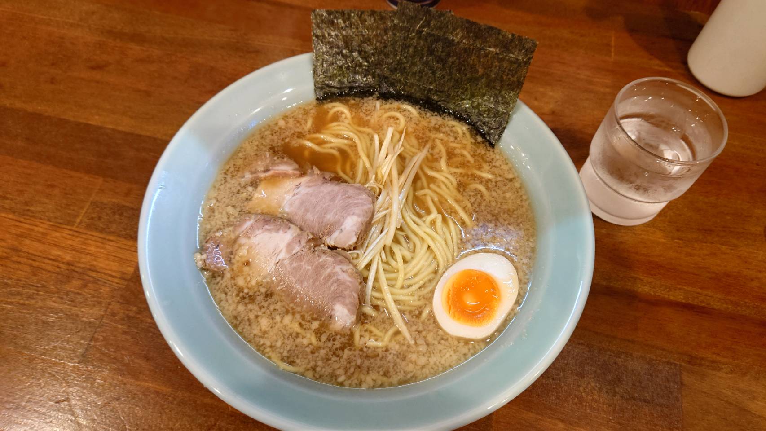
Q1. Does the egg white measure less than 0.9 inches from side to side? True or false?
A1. false

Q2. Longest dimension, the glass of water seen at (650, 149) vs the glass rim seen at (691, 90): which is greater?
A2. the glass of water

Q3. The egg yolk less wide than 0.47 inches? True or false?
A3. false

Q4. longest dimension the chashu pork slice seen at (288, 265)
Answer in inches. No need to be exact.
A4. 3 inches

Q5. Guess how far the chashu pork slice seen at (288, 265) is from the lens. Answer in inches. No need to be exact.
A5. 11 inches

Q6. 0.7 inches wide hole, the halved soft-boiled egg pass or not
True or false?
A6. false

